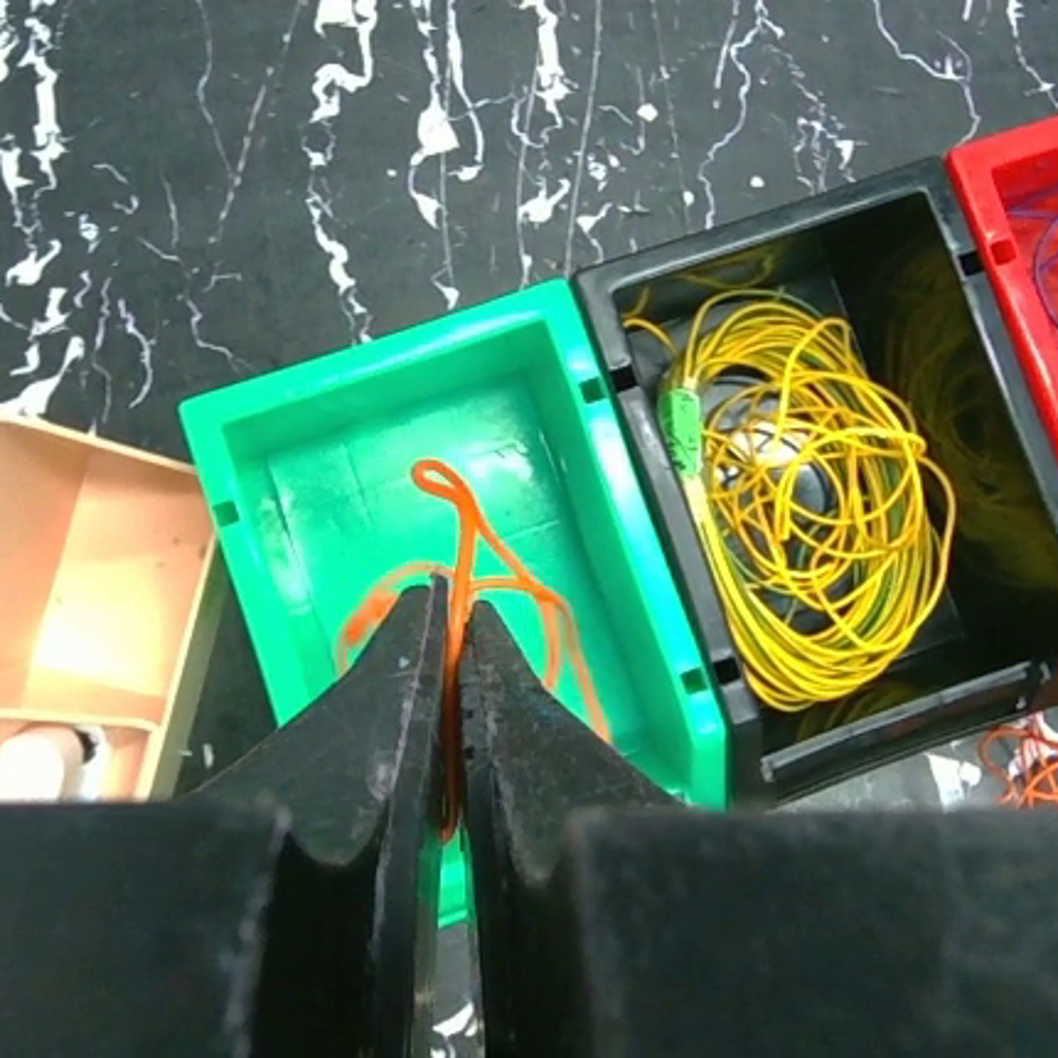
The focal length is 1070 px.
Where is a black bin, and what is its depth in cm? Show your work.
Position in the image: (864, 247)
Endpoints: (764, 214), (935, 743)
Span in the image = sqrt((935 - 764)^2 + (743 - 214)^2) = 556 px
Physical span: about 18.1 cm
Depth = focal length * physical span / span in the image = 1070 * 18.1 / 556 = 34.8 cm
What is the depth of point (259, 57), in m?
0.399
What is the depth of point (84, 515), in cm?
38.0
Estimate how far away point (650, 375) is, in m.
0.364
